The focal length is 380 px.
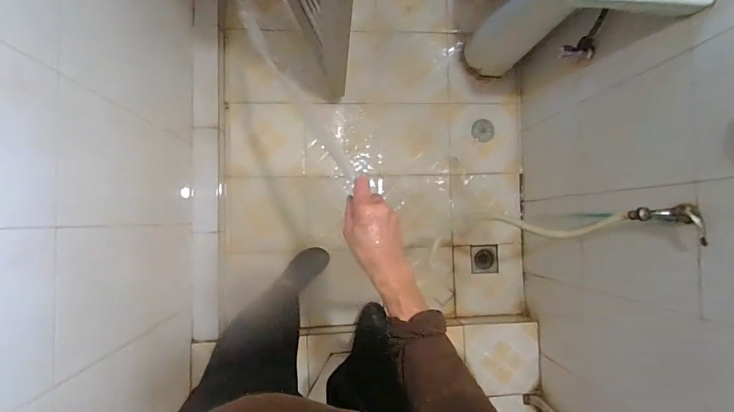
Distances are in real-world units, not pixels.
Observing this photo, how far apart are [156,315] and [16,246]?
481 millimetres

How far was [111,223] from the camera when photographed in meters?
0.78

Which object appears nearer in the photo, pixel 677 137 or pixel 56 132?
pixel 56 132

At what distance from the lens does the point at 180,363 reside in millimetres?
1058

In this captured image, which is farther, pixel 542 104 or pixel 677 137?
pixel 542 104

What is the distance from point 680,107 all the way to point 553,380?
2.721ft

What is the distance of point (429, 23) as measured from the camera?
4.376 feet

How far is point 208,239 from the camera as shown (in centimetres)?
116.7

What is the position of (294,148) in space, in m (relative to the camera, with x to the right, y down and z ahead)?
(-0.237, -0.190, 1.249)

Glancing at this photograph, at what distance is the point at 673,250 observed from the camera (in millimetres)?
762

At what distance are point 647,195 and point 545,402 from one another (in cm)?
72.6

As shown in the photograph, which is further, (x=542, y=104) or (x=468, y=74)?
(x=468, y=74)

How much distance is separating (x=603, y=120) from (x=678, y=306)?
47.2cm

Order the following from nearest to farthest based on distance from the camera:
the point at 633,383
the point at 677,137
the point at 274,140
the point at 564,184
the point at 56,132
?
the point at 56,132
the point at 677,137
the point at 633,383
the point at 564,184
the point at 274,140

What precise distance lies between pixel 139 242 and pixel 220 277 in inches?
12.46

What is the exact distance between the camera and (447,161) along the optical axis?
1307 millimetres

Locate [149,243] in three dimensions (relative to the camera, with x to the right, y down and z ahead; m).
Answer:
(-0.541, 0.092, 0.943)

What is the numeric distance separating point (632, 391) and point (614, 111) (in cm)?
68.0

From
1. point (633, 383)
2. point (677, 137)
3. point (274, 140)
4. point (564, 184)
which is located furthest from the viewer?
point (274, 140)

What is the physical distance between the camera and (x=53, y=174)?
595mm

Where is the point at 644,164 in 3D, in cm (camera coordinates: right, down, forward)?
(62.2, -9.3, 85.2)

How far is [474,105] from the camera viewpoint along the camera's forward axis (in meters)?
1.28

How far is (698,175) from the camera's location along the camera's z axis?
71.4 centimetres
